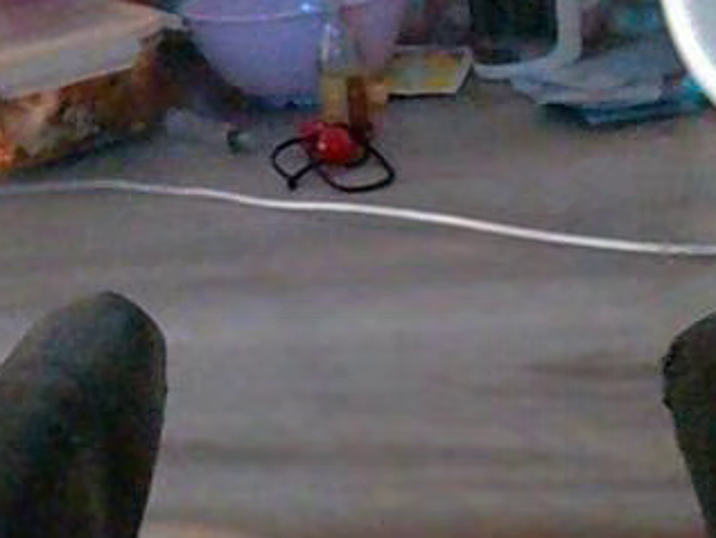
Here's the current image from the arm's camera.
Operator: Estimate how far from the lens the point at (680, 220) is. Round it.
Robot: ~14 in
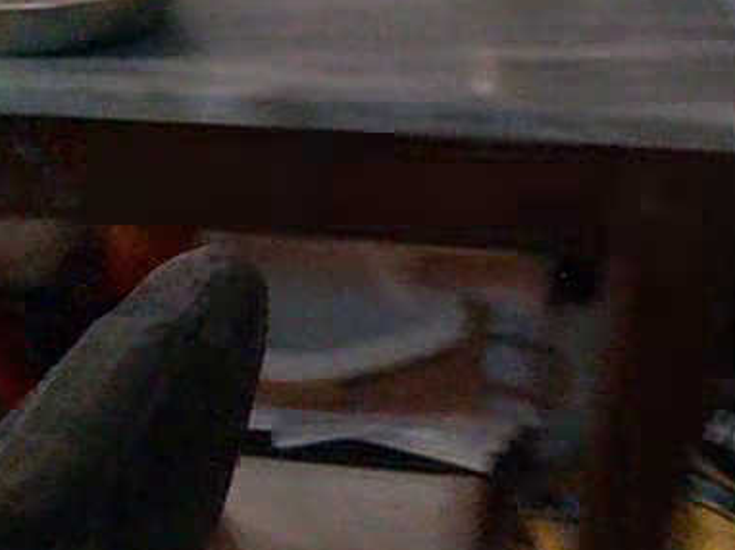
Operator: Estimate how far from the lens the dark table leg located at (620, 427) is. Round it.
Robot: ~17 in
